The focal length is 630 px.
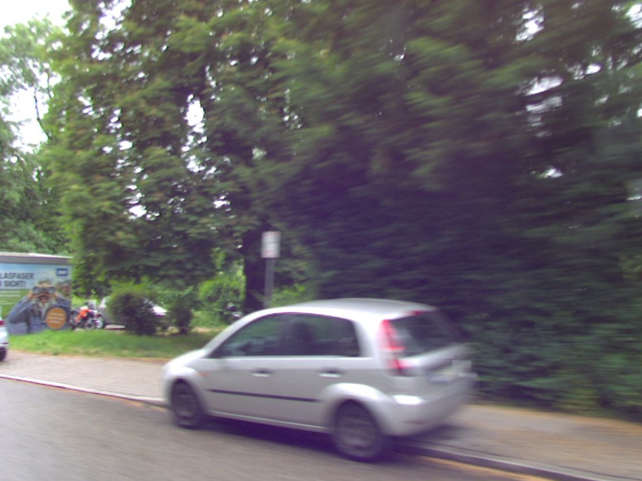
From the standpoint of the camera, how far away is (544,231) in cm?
754

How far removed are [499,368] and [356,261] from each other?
8.44ft

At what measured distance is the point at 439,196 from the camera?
8546 mm

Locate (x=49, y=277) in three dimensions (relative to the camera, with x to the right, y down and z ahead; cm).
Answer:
(-963, 127, 2208)

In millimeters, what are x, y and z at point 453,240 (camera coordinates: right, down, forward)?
(1715, 2, 8285)

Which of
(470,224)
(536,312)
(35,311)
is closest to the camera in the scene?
(536,312)

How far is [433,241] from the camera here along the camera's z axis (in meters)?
8.64

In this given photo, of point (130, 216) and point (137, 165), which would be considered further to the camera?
point (137, 165)

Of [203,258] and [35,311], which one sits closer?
[203,258]

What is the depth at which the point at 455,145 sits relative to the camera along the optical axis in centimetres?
725

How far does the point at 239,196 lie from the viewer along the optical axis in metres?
16.6

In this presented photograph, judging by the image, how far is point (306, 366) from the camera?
20.5ft

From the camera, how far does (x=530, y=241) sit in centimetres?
777

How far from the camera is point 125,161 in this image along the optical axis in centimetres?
1644

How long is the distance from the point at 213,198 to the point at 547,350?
1074 centimetres

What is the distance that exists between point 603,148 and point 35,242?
40042 mm

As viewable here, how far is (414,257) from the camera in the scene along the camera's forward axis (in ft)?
28.6

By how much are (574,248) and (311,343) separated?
3.37 meters

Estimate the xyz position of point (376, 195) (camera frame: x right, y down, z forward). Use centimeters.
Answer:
(77, -59, 885)

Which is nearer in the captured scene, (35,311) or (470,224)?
(470,224)

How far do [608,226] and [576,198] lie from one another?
1.54 feet

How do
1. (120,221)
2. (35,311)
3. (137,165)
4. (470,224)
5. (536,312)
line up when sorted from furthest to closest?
(35,311) → (137,165) → (120,221) → (470,224) → (536,312)

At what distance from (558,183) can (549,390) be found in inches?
98.5
